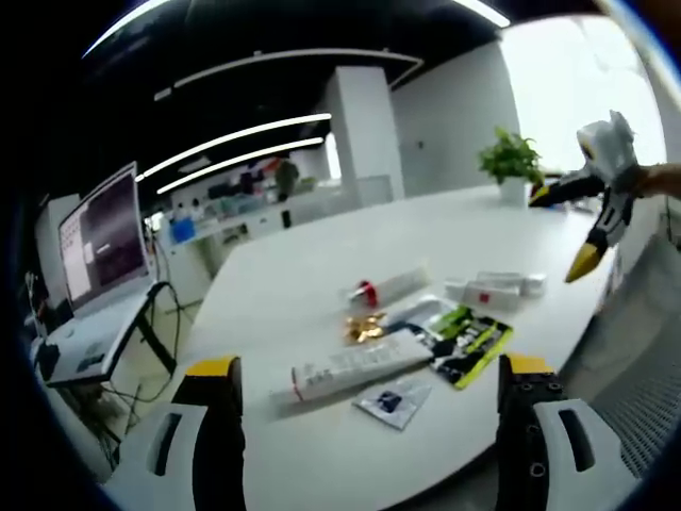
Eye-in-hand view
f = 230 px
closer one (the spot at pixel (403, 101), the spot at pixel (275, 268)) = The spot at pixel (275, 268).
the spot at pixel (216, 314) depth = 42 cm.
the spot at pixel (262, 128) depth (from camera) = 361 cm.
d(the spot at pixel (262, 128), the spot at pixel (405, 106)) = 280 cm.
